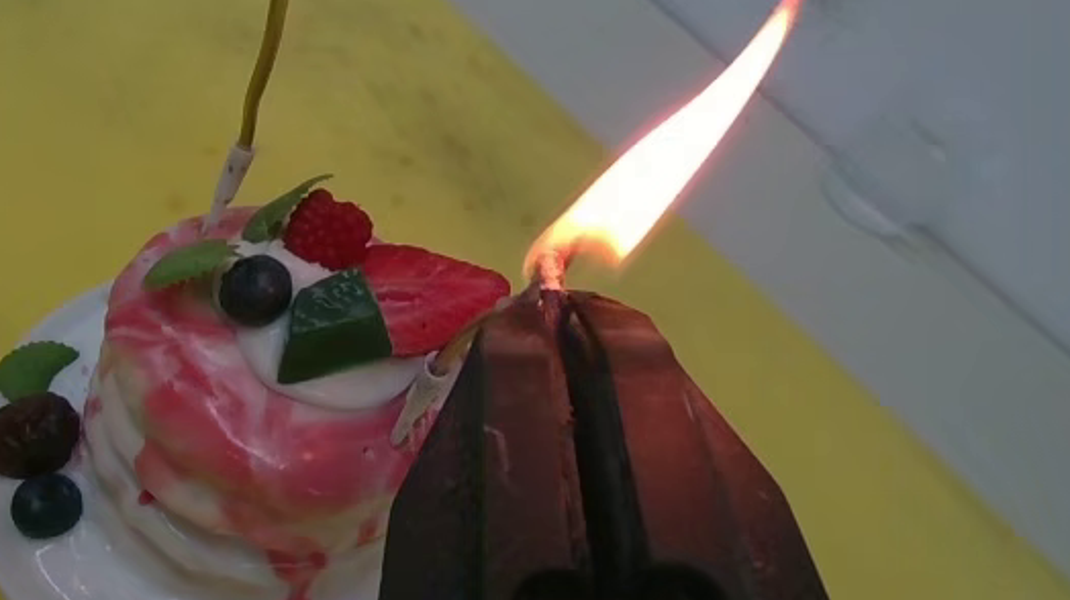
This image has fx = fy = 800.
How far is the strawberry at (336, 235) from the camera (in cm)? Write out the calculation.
Real span ~ 1.7 cm
Edges: (293, 214), (364, 250)
Span in pixels = sqrt((364 - 293)**2 + (250 - 214)**2) = 80 px
Distance = focal length * real span / span in pixels = 800 * 1.7 / 80 = 17.0 cm
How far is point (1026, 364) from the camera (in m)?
0.534
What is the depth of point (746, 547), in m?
0.061
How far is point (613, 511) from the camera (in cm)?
6.4
